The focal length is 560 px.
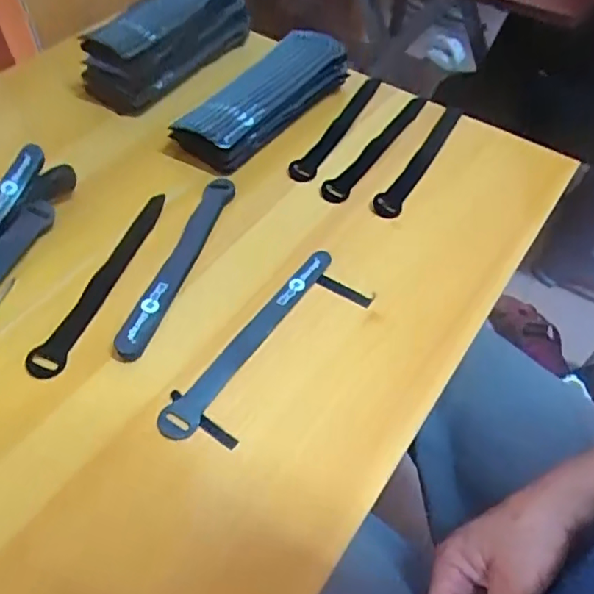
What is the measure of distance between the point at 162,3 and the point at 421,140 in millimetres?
338

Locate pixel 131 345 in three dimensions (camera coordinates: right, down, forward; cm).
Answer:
(-12.1, 3.5, 40.7)

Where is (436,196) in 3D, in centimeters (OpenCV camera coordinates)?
(13.1, -9.4, 52.4)

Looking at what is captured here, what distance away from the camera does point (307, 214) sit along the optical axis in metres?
0.49

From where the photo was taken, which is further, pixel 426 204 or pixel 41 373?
pixel 426 204

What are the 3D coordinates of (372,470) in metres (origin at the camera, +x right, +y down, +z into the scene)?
(0.050, 0.115, 0.370)

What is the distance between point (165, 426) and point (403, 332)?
19.3 centimetres

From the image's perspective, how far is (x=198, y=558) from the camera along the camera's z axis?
1.127 feet

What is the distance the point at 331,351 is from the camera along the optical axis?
1.391 ft

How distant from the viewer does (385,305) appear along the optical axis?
0.45 metres

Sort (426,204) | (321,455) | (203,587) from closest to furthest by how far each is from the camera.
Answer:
(203,587)
(321,455)
(426,204)

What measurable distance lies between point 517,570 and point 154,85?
0.55 m

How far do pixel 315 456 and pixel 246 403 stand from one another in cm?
6.0

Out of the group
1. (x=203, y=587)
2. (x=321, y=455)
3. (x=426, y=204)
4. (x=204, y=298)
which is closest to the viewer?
(x=203, y=587)

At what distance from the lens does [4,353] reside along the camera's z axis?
407 mm

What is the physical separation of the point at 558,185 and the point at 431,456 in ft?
0.97

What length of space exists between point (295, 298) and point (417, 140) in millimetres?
245

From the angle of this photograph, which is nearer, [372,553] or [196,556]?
[196,556]

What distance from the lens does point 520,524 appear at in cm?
37.3

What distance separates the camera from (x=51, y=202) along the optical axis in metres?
0.48

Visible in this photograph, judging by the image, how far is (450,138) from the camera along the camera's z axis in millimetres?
571

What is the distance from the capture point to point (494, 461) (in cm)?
55.6

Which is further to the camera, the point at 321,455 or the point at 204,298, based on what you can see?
the point at 204,298
